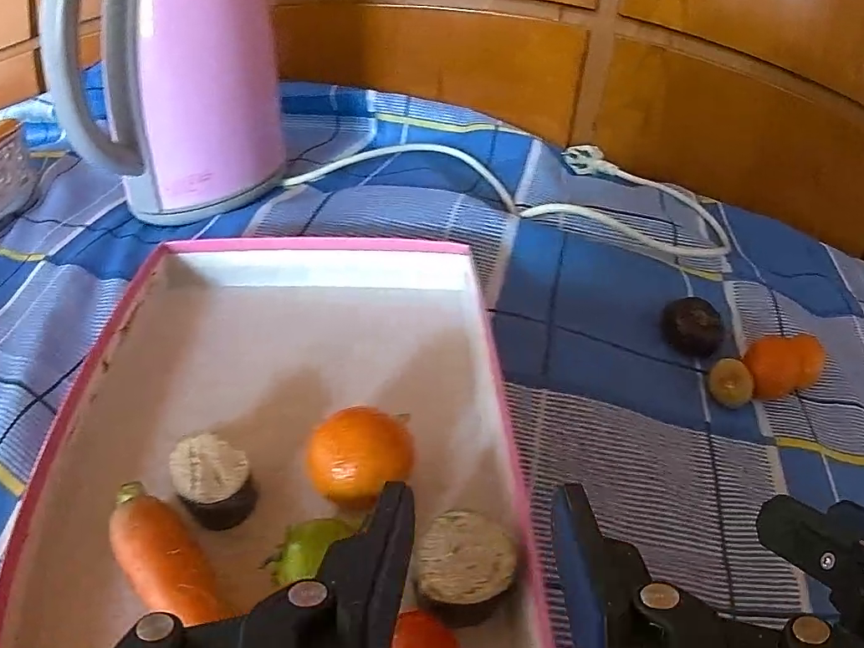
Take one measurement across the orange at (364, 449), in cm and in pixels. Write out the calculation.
Real span ≈ 3.9 cm
Opposite edges: (316, 489), (399, 420)
Span in pixels = √((399 - 316)² + (489 - 420)²) = 108 px
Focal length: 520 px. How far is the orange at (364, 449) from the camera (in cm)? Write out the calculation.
Distance = focal length · real span / span in pixels = 520 · 3.9 / 108 = 18.8 cm
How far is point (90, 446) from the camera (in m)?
0.178
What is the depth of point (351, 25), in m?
0.428
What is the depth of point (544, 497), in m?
0.212
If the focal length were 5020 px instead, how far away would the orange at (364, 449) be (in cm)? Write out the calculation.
Distance = focal length · real span / span in pixels = 5020 · 3.9 / 108 = 181.3 cm
